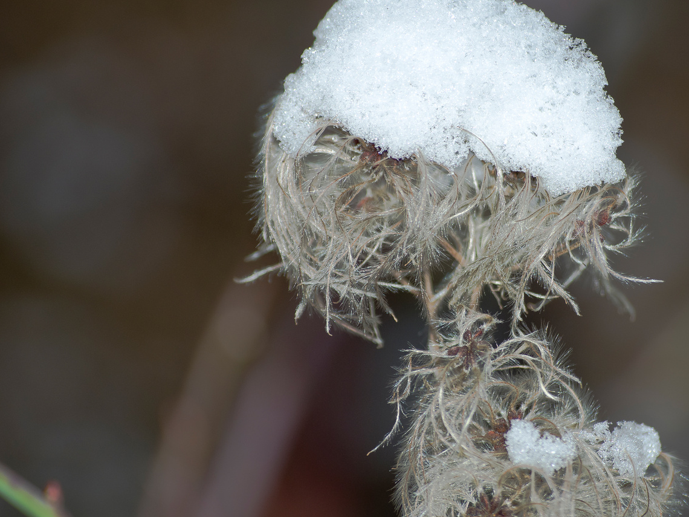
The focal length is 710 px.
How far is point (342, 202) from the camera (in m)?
0.109
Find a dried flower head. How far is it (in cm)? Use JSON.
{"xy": [427, 230], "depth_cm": 10.2}
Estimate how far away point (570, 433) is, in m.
0.099
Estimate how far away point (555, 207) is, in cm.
10.0
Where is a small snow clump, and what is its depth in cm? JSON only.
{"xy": [452, 79], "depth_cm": 9.6}
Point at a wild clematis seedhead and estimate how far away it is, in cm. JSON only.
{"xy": [442, 152], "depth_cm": 9.6}
